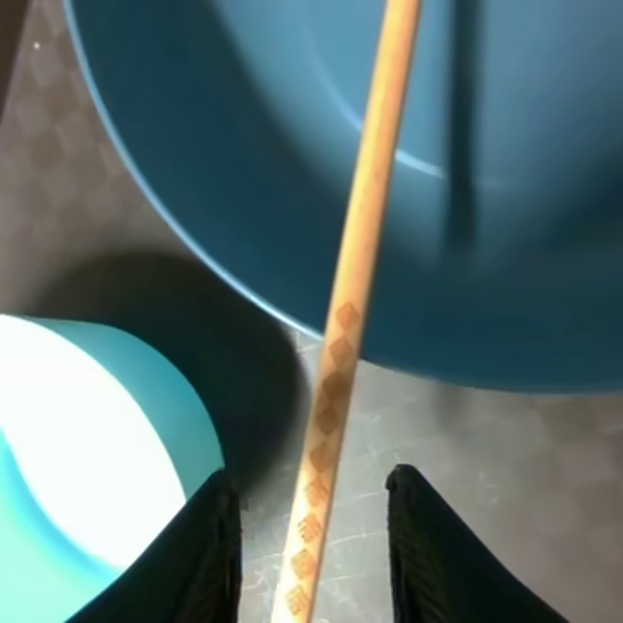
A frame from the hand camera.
Query: Is the gripper's aim off the light-blue cup at [35, 450] by no more than 5 cm? Return a boolean.
Result: False
Query: After going 5 cm forward, am I still short of the light-blue cup at [35, 450]? Return a boolean.
Result: True
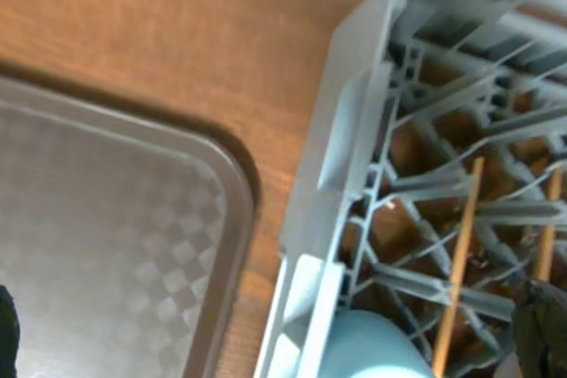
Query: After going 34 cm forward, am I still short of the large grey plastic lattice crate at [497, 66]? Return a boolean.
Result: False
